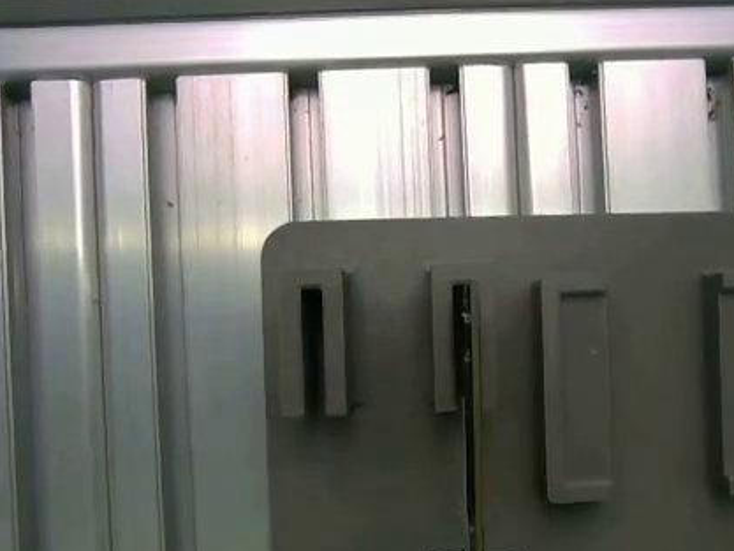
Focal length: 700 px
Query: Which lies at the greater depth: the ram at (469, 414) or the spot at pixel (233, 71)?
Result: the spot at pixel (233, 71)
